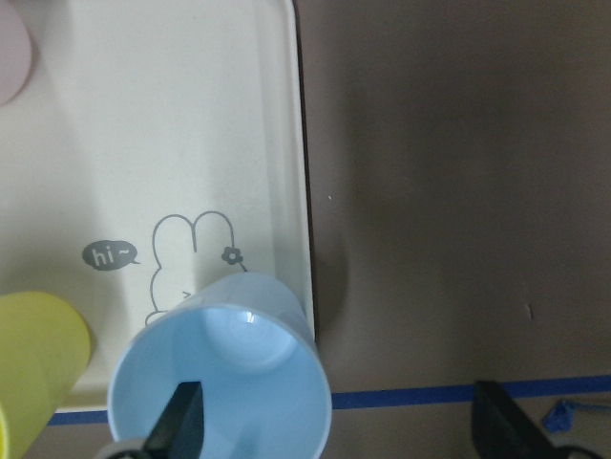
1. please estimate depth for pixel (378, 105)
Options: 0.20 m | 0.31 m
0.20 m
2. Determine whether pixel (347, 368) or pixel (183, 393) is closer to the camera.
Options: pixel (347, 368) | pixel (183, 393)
pixel (183, 393)
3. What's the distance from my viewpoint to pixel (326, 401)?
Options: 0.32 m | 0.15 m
0.15 m
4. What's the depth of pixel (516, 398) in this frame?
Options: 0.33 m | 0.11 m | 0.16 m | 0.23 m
0.23 m
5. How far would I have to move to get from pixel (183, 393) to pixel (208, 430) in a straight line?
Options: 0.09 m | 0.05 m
0.05 m
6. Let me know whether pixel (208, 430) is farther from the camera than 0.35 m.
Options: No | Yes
No
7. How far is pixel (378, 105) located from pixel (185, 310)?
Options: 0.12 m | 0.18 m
0.12 m
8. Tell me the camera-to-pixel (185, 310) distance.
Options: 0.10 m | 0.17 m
0.17 m
